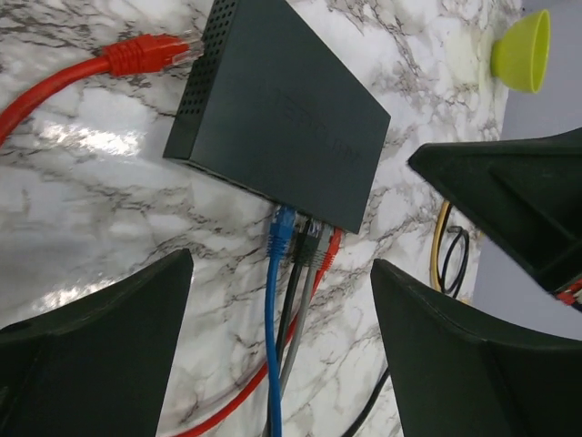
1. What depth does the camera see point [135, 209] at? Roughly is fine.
17 centimeters
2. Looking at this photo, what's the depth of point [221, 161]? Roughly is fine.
17 centimeters
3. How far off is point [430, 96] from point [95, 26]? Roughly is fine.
35 centimeters
